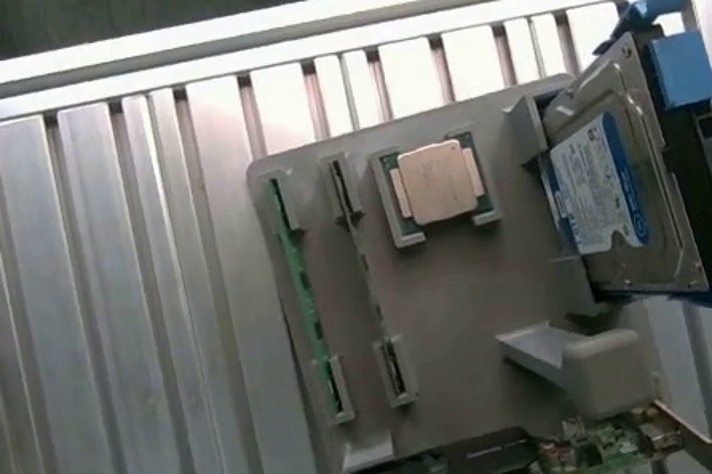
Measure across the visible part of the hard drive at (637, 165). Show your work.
Physical size: about 10.2 cm
Edges: (608, 48), (669, 293)
Size in the image = sqrt((669 - 608)^2 + (293 - 48)^2) = 252 px
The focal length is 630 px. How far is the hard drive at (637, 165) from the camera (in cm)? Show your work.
Depth = focal length * physical size / size in the image = 630 * 10.2 / 252 = 25.5 cm
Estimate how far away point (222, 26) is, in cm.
38.3
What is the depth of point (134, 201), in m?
0.38
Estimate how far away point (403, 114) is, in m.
0.38
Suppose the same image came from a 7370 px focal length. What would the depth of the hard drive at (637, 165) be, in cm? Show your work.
Depth = focal length * physical size / size in the image = 7370 * 10.2 / 252 = 298.3 cm
